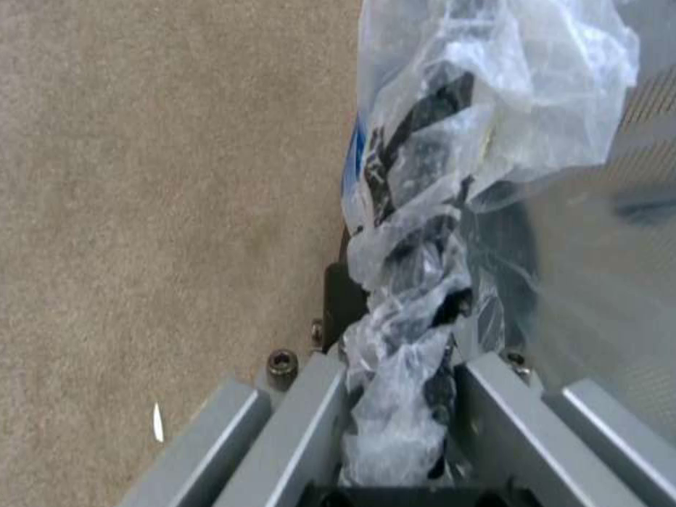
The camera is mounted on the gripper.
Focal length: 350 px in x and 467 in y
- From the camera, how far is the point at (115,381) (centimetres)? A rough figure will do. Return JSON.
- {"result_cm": 34}
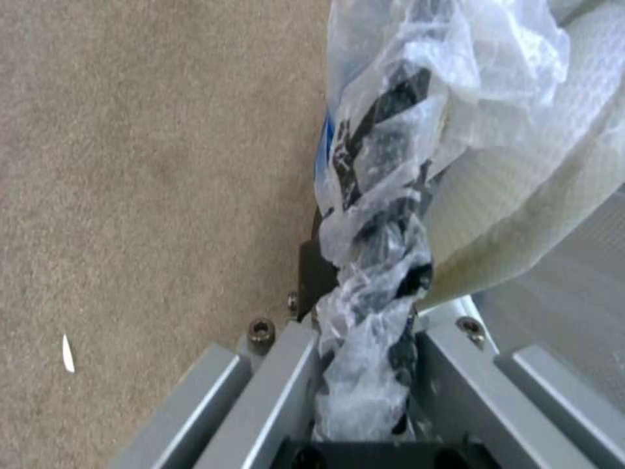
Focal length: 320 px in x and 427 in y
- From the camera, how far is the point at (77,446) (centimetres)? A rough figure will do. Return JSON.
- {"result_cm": 30}
